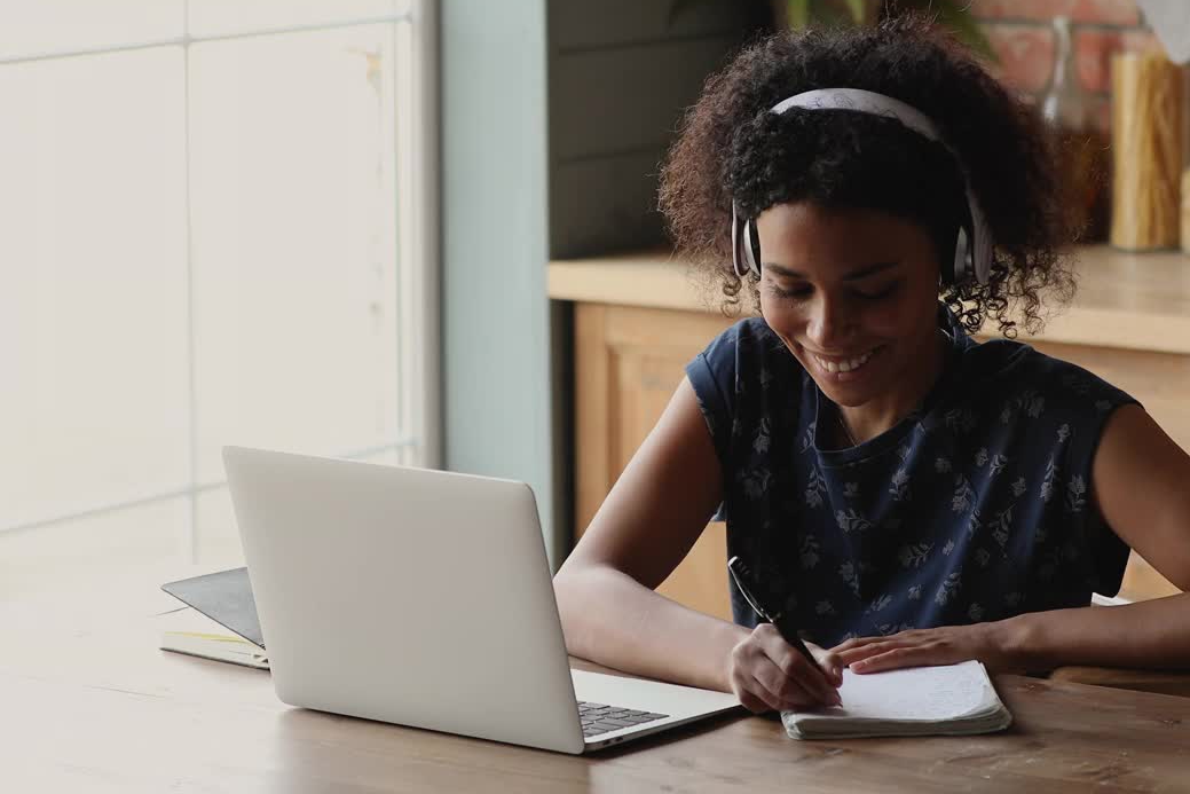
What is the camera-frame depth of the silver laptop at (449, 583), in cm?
279.8
